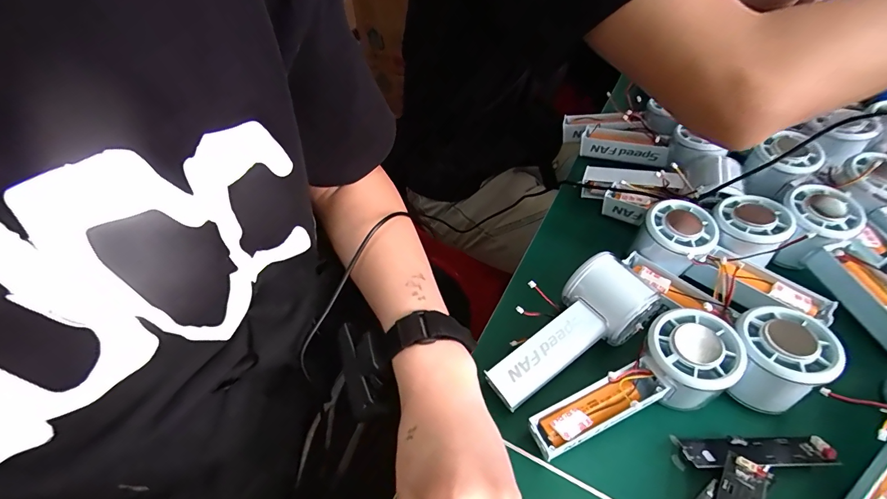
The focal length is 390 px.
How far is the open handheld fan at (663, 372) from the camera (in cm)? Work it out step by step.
Edges: (543, 459), (732, 327)
True size: about 16.7 cm
Size in the image = sqrt((732 - 543)^2 + (459 - 327)^2) = 231 px
Distance from the camera = focal length * true size / size in the image = 390 * 16.7 / 231 = 28.2 cm
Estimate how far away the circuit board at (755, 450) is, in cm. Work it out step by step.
Edges: (681, 452), (837, 452)
True size: about 10.5 cm
Size in the image = 837 - 681 = 156 px
Distance from the camera = focal length * true size / size in the image = 390 * 10.5 / 156 = 26.2 cm
